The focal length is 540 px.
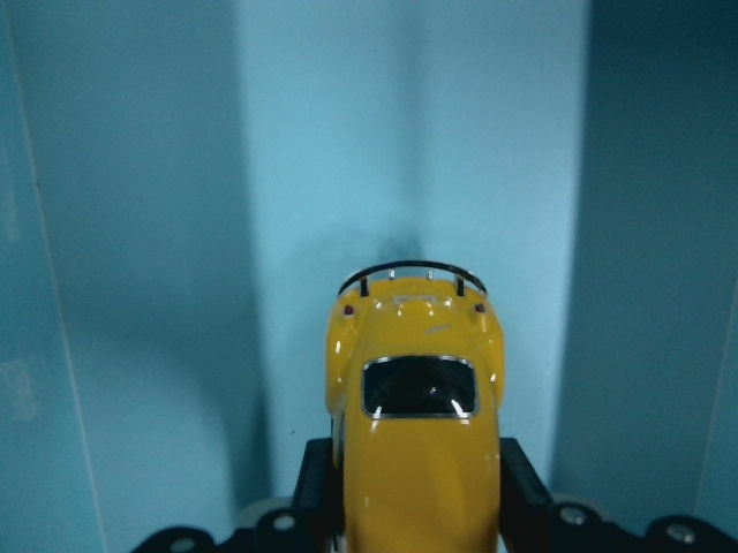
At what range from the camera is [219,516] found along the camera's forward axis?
0.614 ft

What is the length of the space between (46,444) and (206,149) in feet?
0.32

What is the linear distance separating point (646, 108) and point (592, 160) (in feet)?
0.07

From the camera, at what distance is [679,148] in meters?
0.16

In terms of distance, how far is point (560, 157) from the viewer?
16.2cm

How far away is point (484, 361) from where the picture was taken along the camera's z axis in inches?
5.24

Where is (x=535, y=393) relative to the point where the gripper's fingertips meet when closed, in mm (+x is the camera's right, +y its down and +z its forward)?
(44, -18, 24)

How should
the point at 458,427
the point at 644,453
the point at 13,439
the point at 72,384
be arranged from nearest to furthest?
the point at 458,427 < the point at 13,439 < the point at 72,384 < the point at 644,453

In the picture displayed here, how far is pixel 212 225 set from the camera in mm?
160

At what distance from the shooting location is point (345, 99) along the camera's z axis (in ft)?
0.50

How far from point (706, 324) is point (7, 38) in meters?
0.23

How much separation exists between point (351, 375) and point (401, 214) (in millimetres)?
56

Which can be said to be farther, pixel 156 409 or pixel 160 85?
pixel 156 409

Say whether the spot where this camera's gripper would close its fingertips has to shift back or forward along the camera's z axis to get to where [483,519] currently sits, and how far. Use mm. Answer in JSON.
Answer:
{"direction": "back", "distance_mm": 41}

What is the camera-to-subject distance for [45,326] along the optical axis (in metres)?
0.16

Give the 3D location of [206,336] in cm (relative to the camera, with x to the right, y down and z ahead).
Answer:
(-5.2, 1.9, 16.9)

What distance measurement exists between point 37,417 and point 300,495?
0.276 feet

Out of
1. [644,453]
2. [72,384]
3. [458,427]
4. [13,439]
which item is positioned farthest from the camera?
[644,453]

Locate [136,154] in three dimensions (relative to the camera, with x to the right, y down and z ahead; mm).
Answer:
(-67, -35, 152)

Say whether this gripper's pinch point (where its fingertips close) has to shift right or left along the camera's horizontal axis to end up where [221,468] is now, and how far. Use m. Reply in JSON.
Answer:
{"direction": "left", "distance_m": 0.063}

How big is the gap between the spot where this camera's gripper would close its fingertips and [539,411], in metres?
0.05

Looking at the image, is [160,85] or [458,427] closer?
[458,427]

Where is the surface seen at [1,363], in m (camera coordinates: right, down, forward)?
(-0.095, 0.022, 0.138)

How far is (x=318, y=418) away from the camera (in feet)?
0.59

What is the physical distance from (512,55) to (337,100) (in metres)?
0.05

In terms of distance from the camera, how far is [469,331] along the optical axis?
0.436 feet
